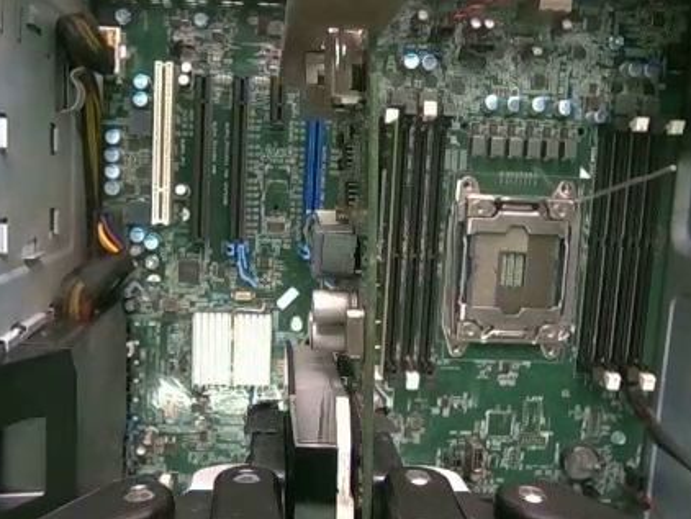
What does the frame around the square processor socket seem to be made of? Metal
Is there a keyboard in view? No
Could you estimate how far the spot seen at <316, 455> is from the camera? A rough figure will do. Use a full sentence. Looking through the camera, the spot seen at <316, 455> is about 119mm away.
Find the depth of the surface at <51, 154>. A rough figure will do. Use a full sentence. Seen from the camera, the surface at <51, 154> lies at a depth of 278mm.
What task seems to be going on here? A gripper seems to be putting a circuit card into an open computer or taking it out.
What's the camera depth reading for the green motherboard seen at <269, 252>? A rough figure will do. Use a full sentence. The scene depth at the green motherboard seen at <269, 252> is 357mm.
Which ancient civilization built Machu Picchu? The Inca
